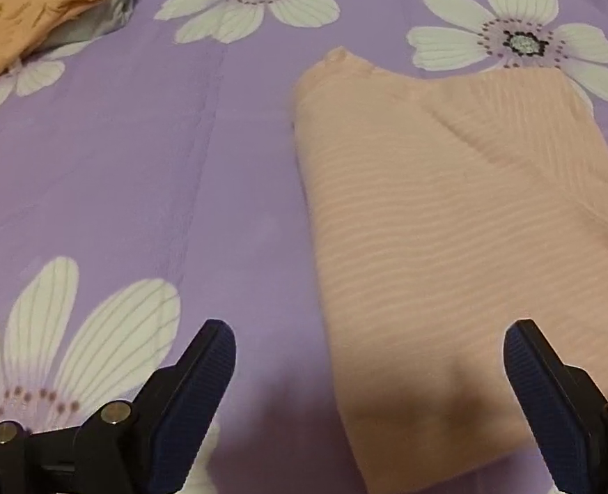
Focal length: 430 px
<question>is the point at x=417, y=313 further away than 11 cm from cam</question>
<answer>Yep.</answer>
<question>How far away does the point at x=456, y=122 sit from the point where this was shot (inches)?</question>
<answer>9.8 in.</answer>
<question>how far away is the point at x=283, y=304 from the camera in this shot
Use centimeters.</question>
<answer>22.8 cm.</answer>
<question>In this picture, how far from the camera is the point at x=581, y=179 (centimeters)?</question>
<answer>20.5 cm.</answer>
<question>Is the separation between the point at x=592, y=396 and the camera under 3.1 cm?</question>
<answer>Nope.</answer>
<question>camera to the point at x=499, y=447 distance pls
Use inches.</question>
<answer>6.2 in.</answer>
